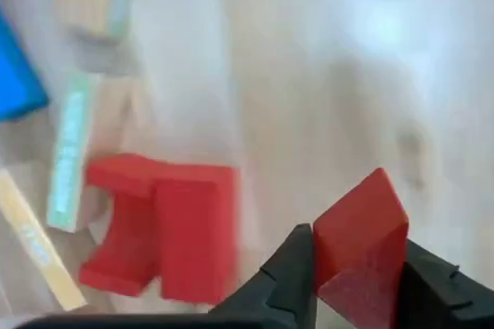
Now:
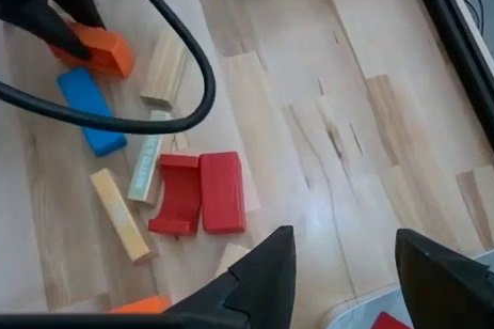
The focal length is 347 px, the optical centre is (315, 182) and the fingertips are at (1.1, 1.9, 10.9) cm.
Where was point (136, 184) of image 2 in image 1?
[56, 205]
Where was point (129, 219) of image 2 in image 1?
[55, 258]
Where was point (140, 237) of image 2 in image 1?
[73, 284]
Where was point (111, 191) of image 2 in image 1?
[19, 210]
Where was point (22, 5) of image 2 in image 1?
out of view
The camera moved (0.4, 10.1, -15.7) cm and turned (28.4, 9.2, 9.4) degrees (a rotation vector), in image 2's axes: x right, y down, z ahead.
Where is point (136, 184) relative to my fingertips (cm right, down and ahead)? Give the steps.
Same point in image 1: (56, 205)
Lens distortion: small
Corrected for the turn = (56, 205) rotated by (-28.4, -9.2, -9.4) degrees = (-99, 497)
Disparity in y = 497 − 184 = 313 px
Pixels from centre = 497 − 182 = 315 px
Depth = (focal length × move down − pixels from centre × move ahead) ÷ disparity = (347 × 10.1 − 315 × (-15.7)) ÷ 313 = (3504.7 − (-4945.5)) ÷ 313 = 8450.2 ÷ 313 = 27.0 cm
Right of the camera ≈ -14.1 cm
Down from the camera ≈ 0.1 cm
Offset = (right, down, depth) − fingertips = (-14.1, 0.1, 27.0) − (1.1, 1.9, 10.9) = (-15.2, -1.8, 16.1) cm
Would closing now pinch that exact spot? no
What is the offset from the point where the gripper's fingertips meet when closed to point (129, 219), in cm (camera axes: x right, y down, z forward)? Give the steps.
Same point in image 1: (55, 258)
Lens distortion: small
Corrected for the turn = (55, 258) rotated by (-28.4, -9.2, -9.4) degrees = (-131, 606)
Disparity in y = 606 − 219 = 387 px
Pixels from centre = 606 − 182 = 424 px
Depth = (focal length × move down − pixels from centre × move ahead) ÷ disparity = (347 × 10.1 − 424 × (-15.7)) ÷ 387 = (3504.7 − (-6656.8)) ÷ 387 = 10161.5 ÷ 387 = 26.3 cm
Right of the camera = (x − centre x) × depth ÷ focal length = (129 − 315) × 26.3 ÷ 347 = -14.1 cm
Down from the camera = (y − centre y) × depth ÷ focal length = (219 − 182) × 26.3 ÷ 347 = 2.8 cm
Offset = (right, down, depth) − fingertips = (-14.1, 2.8, 26.3) − (1.1, 1.9, 10.9) = (-15.2, 0.9, 15.4) cm
Would closing now pinch that exact spot? no
